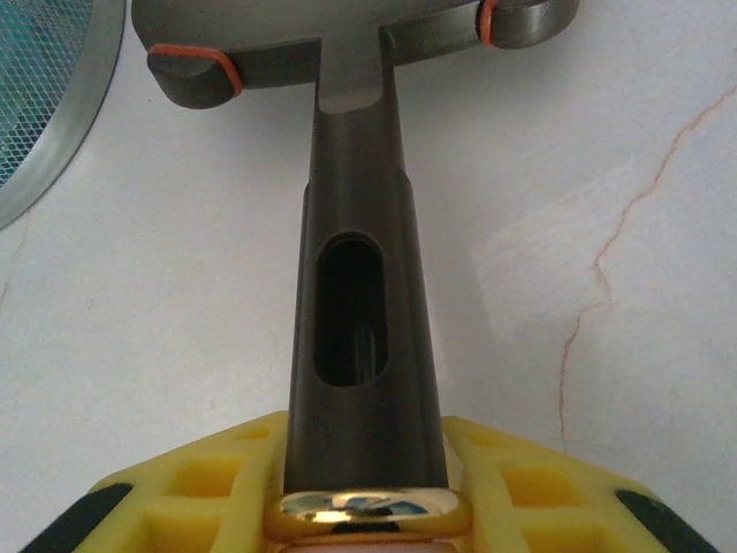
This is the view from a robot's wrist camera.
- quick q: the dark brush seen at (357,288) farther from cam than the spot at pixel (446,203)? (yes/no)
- No
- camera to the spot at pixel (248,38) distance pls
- Looks like 13 cm.
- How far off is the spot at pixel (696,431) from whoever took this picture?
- The camera is 12 cm from the spot at pixel (696,431).
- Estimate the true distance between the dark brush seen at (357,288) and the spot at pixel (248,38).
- My estimate is 9 cm.
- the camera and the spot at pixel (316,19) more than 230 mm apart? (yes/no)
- No
